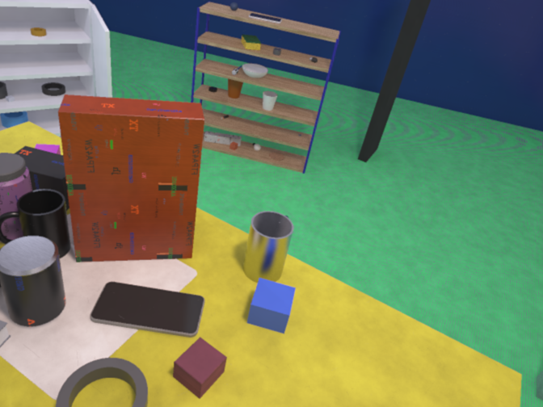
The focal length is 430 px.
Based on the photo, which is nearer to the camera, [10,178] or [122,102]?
[122,102]

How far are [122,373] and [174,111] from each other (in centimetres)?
35.6

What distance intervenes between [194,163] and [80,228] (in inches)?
8.21

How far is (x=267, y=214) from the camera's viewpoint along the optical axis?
735mm

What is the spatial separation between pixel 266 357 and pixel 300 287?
0.155 meters

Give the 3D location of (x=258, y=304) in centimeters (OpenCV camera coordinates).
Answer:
(-2.0, 15.1, 64.6)

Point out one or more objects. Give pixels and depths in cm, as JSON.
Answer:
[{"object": "jar", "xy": [2, 188], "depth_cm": 64.3}, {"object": "mug", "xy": [266, 249], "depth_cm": 69.3}, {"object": "box", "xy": [131, 176], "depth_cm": 62.8}]

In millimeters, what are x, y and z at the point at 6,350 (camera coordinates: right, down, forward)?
(-350, 194, 566)

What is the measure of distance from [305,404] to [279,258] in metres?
0.224

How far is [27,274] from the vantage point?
1.766 ft

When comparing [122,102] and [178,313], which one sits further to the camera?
[178,313]

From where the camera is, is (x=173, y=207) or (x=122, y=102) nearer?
(x=122, y=102)

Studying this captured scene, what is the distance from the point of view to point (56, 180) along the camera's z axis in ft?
2.499

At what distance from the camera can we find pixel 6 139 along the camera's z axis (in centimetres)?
95.5

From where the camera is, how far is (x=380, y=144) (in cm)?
280.5

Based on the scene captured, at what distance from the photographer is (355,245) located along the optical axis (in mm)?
1923

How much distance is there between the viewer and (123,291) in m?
0.664

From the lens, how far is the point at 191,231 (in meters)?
0.719
